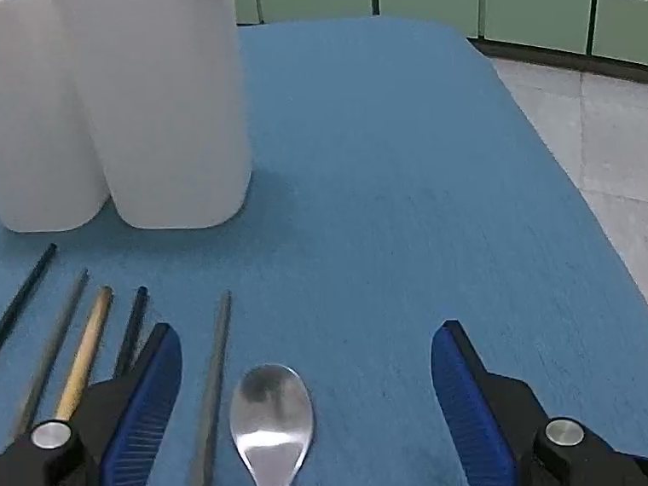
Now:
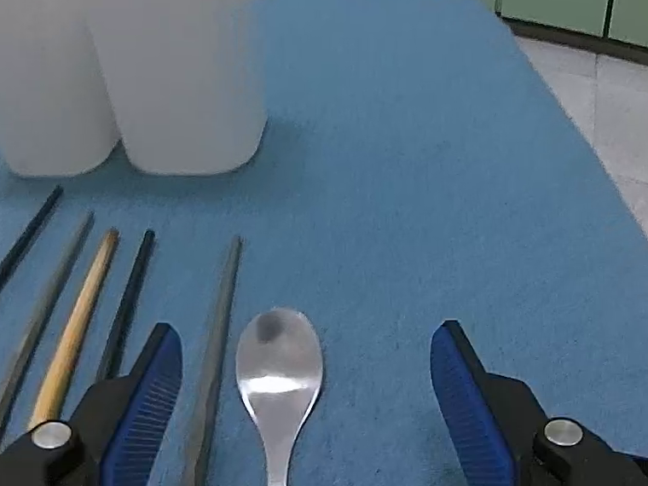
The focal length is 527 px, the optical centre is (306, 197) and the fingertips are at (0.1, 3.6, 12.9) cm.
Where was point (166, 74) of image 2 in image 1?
[153, 133]
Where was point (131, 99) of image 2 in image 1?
[121, 154]
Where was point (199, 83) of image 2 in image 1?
[186, 141]
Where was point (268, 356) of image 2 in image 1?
[261, 412]
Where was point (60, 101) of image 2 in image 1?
[50, 160]
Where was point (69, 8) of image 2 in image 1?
[57, 68]
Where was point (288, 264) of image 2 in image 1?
[278, 317]
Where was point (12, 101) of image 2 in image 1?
[4, 160]
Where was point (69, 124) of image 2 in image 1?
[60, 180]
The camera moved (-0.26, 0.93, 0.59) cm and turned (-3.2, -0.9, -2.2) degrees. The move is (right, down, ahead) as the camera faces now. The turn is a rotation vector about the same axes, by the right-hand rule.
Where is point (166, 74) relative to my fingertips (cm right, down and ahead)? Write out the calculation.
Same point in image 1: (153, 133)
Lens distortion: too large to triangulate
Depth by eye ≈ 20.5 cm
Right of the camera ≈ -5.7 cm
Down from the camera ≈ -5.0 cm
Offset = (right, down, depth) - fingertips = (-5.7, -5.0, 20.5) - (0.1, 3.6, 12.9) = (-5.8, -8.6, 7.6) cm
Is that point where the fingertips would close? no
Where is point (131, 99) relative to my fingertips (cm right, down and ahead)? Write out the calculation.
Same point in image 1: (121, 154)
Lens distortion: too large to triangulate
Depth by eye ≈ 21.5 cm
Right of the camera ≈ -7.5 cm
Down from the camera ≈ -4.2 cm
Offset = (right, down, depth) - fingertips = (-7.5, -4.2, 21.5) - (0.1, 3.6, 12.9) = (-7.6, -7.8, 8.6) cm
Is that point where the fingertips would close? no
